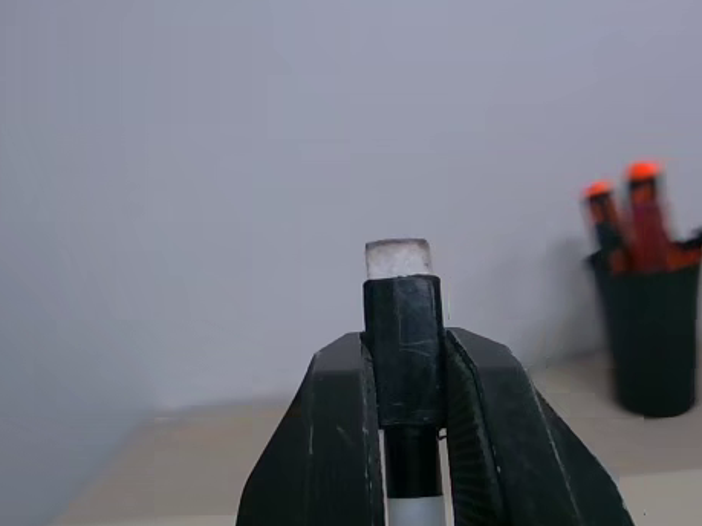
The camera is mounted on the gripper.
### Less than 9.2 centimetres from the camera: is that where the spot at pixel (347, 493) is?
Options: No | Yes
Yes

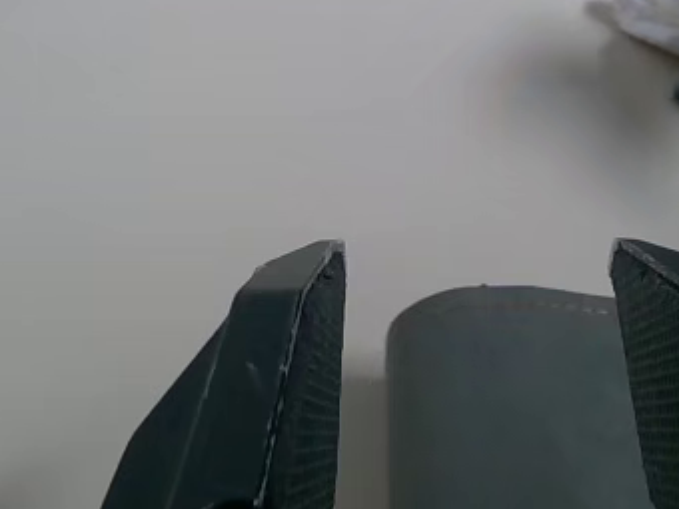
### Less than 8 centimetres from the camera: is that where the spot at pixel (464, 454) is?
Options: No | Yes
No

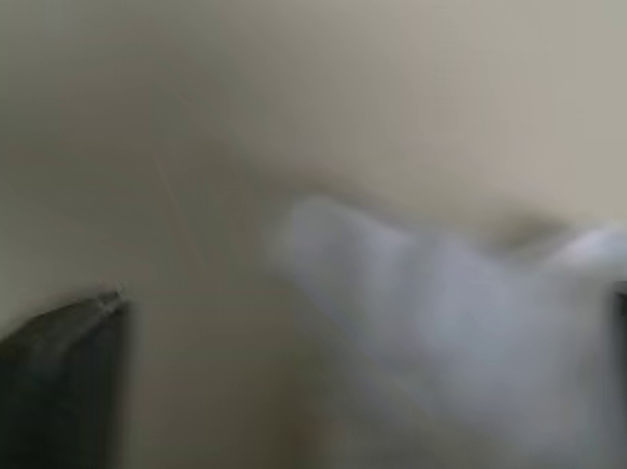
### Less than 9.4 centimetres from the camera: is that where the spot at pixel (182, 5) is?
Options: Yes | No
No

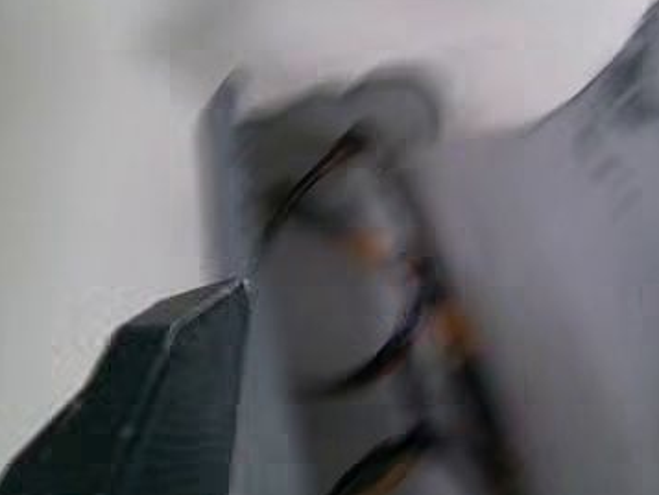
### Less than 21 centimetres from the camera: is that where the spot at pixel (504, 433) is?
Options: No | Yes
Yes

